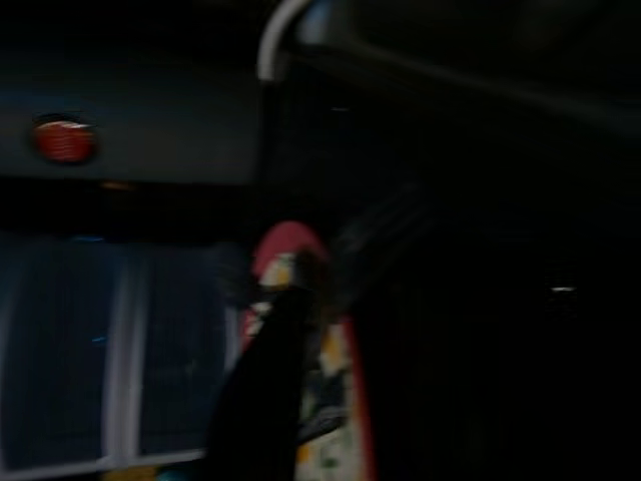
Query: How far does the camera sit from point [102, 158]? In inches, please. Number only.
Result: 12.7
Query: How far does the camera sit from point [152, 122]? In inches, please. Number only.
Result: 12.6
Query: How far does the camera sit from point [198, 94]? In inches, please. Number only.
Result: 12.9
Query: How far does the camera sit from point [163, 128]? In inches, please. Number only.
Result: 12.7
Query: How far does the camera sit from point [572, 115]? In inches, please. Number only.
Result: 4.3
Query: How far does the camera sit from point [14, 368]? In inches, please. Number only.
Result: 13.8
